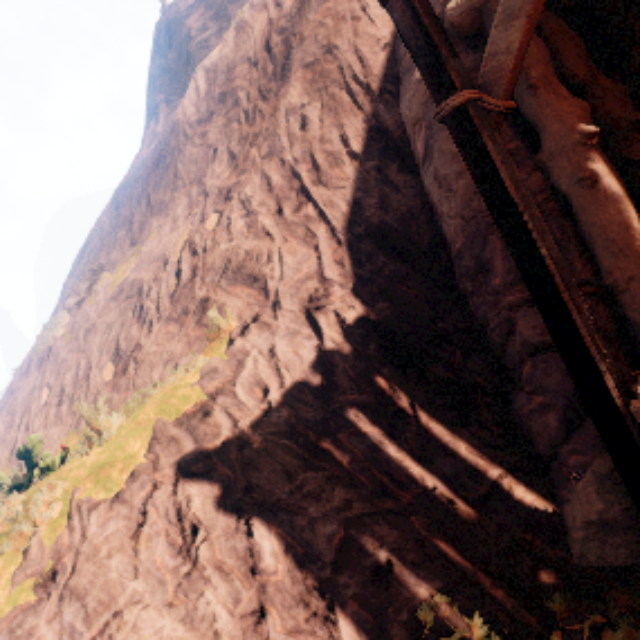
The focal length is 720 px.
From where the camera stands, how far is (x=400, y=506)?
5.72m

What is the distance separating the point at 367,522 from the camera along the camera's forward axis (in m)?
5.55

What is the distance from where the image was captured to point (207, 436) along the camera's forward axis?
616 centimetres

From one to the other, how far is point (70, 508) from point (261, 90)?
7250mm

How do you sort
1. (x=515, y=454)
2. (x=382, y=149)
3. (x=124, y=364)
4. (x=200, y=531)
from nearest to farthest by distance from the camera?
(x=200, y=531) → (x=515, y=454) → (x=382, y=149) → (x=124, y=364)

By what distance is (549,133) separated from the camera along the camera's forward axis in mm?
6263

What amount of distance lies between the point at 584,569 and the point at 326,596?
1.76 m

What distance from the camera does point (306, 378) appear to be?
6.78 meters

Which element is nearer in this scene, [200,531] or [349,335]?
[200,531]

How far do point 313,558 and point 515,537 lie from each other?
4.88ft

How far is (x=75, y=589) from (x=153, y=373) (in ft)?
11.2

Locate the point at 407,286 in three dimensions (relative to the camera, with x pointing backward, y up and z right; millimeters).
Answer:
(-7595, 385, 813)

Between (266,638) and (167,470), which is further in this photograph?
(167,470)

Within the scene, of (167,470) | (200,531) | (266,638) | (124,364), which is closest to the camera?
(266,638)

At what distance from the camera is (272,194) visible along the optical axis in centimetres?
888

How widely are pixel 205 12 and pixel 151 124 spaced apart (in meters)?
6.68

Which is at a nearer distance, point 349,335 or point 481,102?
point 481,102

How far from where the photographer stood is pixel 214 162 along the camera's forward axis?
37.8 ft

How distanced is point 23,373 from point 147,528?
8.91 meters

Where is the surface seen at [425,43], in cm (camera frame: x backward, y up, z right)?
(-488, 188, 68)

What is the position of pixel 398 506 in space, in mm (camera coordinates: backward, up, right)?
(-5717, -1336, 509)

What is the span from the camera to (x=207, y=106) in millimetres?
12655

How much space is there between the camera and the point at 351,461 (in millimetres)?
6019
